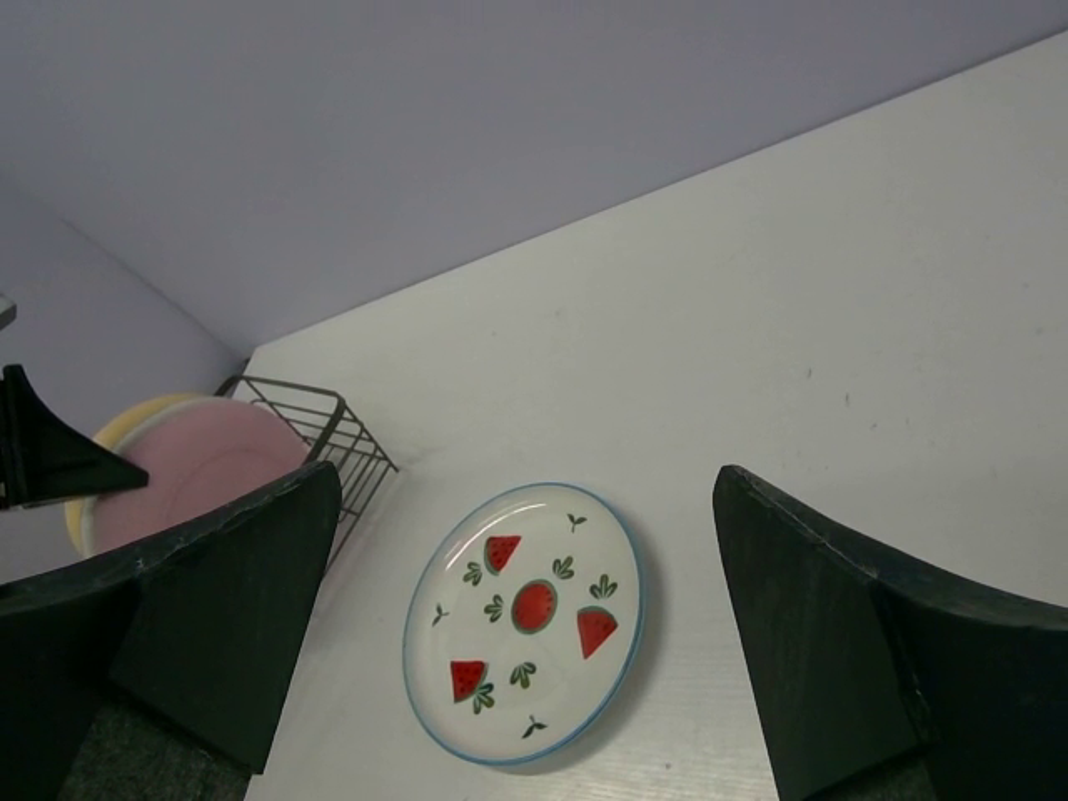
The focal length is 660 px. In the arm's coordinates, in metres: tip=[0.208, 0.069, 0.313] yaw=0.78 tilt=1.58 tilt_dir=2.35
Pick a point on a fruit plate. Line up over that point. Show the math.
Fruit plate: pixel (528, 601)
Where the gripper would land: (838, 750)
Error right in the image ≈ -0.192 m
Error up in the image ≈ 0.121 m
Image right, in the arm's axes = (cos(yaw), sin(yaw)) = (cos(0.78), sin(0.78)) = (0.711, 0.703)
Image up, in the arm's axes = (-sin(yaw), cos(yaw)) = (-0.703, 0.711)
Move = error right · image right + error up · image up = -0.192 · (0.711, 0.703) + 0.121 · (-0.703, 0.711) = (-0.222, -0.049) m
Target = tip + move = (0.208, 0.069) + (-0.222, -0.049) = (-0.014, 0.020) m
Distance to move = √((-0.222)² + (-0.049)²) = 0.227 m
Lined up already (within 0.02 m)? 0.227 ≥ 0.02, so no
